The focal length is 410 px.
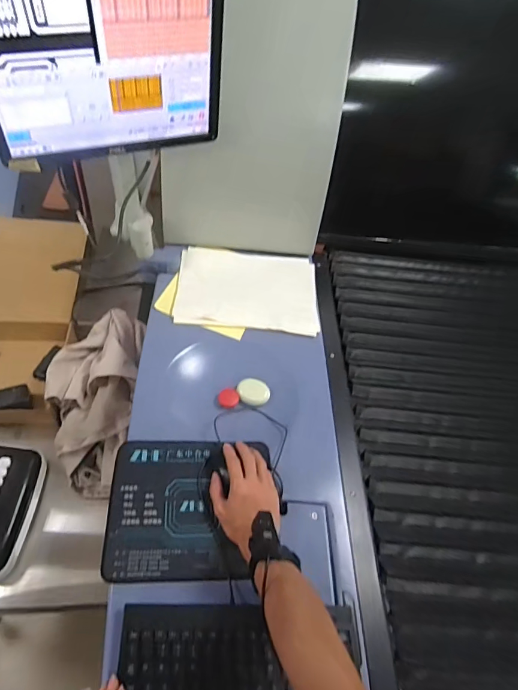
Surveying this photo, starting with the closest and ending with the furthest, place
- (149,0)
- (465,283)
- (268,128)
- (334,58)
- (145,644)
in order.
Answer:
(145,644) → (149,0) → (334,58) → (268,128) → (465,283)

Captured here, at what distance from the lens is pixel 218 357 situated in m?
0.801

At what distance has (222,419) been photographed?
73.7 centimetres

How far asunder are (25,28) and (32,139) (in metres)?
0.146

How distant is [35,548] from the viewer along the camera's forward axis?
0.782 metres

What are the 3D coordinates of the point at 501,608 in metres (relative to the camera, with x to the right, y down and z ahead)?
(0.341, 0.378, 0.629)

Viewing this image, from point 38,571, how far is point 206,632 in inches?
17.89

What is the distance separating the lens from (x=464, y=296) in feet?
3.336

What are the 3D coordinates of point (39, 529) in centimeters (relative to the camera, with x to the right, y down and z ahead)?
(-46.1, 38.6, 80.4)

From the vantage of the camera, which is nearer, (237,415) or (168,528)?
(168,528)

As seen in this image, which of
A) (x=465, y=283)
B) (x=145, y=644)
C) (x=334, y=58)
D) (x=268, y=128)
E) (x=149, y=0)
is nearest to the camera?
(x=145, y=644)

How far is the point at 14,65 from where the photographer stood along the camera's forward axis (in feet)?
1.738

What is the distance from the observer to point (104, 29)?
54.7 cm

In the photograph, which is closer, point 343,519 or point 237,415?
point 343,519

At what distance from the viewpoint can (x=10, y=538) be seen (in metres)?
0.756

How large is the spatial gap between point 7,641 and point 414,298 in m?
1.518

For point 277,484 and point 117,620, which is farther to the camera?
point 277,484

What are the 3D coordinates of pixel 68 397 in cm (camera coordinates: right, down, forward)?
(-43.4, 12.0, 87.4)

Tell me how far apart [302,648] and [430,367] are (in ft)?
2.011

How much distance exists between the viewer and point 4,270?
111.4 centimetres

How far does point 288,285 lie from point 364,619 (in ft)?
2.004

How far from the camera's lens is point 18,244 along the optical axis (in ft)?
3.764

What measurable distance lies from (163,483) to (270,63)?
0.800 meters
